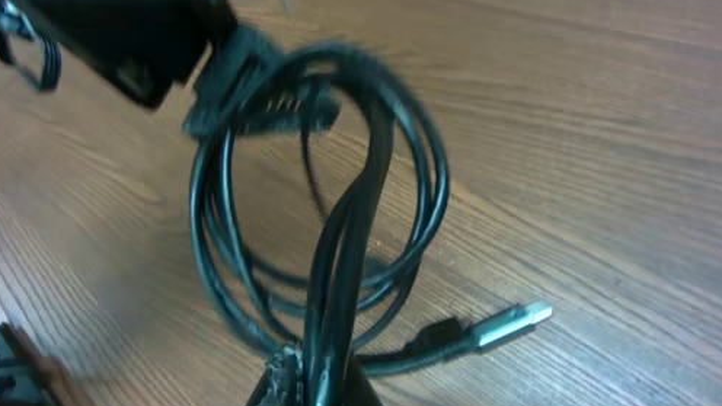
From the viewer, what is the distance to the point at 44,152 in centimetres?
61.0

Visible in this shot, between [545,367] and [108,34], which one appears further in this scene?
[545,367]

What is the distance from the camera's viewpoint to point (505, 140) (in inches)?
17.05

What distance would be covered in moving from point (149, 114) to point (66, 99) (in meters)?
0.176

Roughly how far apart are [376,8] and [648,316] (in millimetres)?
430

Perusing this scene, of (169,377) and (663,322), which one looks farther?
(169,377)

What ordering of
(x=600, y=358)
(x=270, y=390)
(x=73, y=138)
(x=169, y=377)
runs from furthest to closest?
(x=73, y=138) > (x=169, y=377) > (x=600, y=358) > (x=270, y=390)

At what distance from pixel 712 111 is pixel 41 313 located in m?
0.654

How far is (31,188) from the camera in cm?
58.1

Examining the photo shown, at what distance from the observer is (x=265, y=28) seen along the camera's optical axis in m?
0.609

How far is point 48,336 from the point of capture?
458mm

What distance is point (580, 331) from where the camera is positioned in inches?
13.49

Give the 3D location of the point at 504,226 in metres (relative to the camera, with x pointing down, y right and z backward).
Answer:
(0.019, 0.116, -0.394)

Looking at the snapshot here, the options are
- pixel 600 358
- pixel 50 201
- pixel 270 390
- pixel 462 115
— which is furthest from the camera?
pixel 50 201

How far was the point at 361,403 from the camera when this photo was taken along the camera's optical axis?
69 mm

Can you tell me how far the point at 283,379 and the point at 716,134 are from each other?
1.421 feet

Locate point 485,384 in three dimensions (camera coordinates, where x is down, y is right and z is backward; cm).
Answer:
(12.8, 8.7, -34.1)

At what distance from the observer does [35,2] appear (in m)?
0.137

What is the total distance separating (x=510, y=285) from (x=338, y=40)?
13.73 inches

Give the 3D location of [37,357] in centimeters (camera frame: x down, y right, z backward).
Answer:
(15.5, -32.5, -45.0)

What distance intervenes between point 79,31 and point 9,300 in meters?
0.477

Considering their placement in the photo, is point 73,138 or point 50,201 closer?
point 50,201

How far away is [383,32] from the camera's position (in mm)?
546
